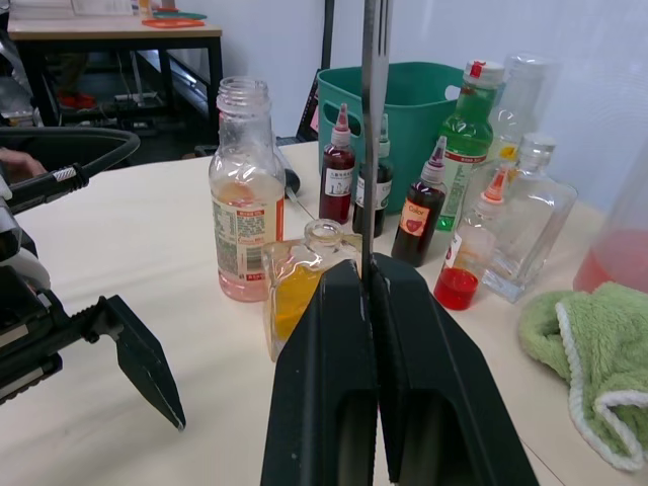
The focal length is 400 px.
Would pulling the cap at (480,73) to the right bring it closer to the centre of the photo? No
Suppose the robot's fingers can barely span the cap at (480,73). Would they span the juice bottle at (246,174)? No
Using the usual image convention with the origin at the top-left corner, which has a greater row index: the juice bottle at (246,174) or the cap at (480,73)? The juice bottle
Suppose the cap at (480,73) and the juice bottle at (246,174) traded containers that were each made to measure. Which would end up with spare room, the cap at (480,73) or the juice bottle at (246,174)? The cap
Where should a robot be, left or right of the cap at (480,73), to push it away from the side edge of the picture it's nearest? Right
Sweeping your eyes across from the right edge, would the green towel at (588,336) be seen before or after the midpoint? Before
